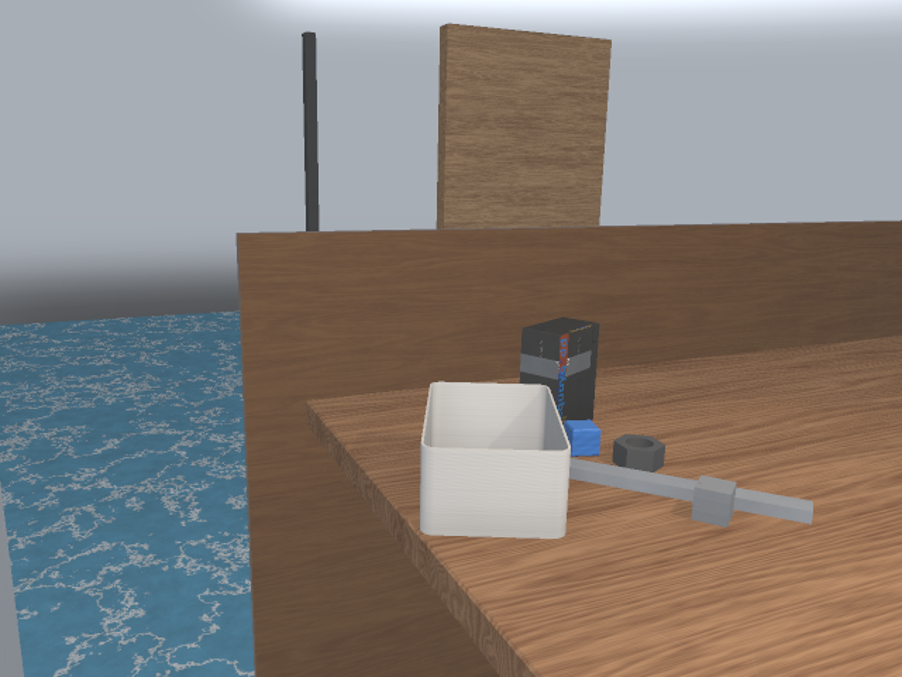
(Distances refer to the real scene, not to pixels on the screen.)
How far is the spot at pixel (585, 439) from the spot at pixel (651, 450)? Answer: 6.1 cm
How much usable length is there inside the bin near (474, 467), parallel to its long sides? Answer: 15.7 cm
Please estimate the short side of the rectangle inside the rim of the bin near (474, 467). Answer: 10.1 cm
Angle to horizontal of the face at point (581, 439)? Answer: 90°
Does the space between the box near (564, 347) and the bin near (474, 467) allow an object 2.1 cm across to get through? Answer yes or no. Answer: yes
